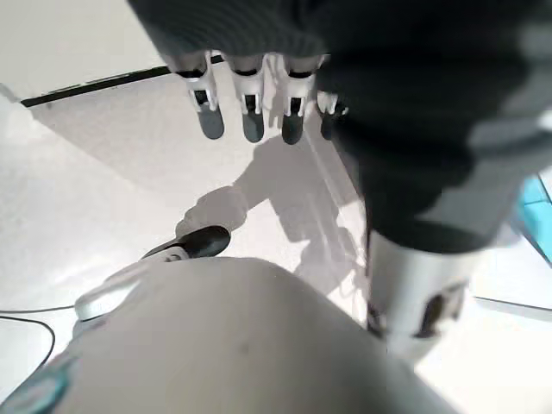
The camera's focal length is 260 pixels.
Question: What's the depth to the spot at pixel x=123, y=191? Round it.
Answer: around 0.56 m

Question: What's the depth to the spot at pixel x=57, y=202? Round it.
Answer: around 0.55 m

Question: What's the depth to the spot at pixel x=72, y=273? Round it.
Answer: around 0.54 m

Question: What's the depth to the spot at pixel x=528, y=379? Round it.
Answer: around 0.37 m

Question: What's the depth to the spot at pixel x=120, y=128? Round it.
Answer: around 0.58 m

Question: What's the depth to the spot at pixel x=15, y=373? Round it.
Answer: around 0.48 m

